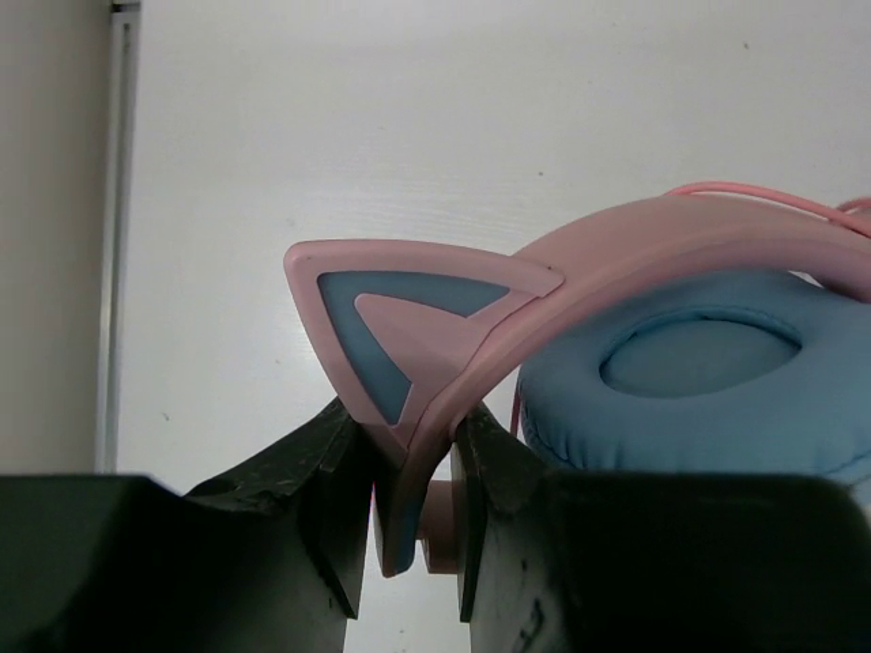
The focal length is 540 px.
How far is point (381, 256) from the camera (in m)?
0.095
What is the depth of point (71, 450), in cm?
49.0
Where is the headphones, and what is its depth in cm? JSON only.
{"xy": [702, 268], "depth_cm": 10.5}
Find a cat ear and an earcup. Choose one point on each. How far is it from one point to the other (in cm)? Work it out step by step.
Cat ear: pixel (398, 313), depth ≈ 10.0 cm
Earcup: pixel (736, 370), depth ≈ 12.0 cm
Gap across the image ≈ 7.6 cm
Depth gap = 12.0 − 10.0 = 2.0 cm
Distance = √(gap across the image² + depth gap²) = √(7.6² + 2.0²) = 7.9 cm
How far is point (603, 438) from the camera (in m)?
0.117
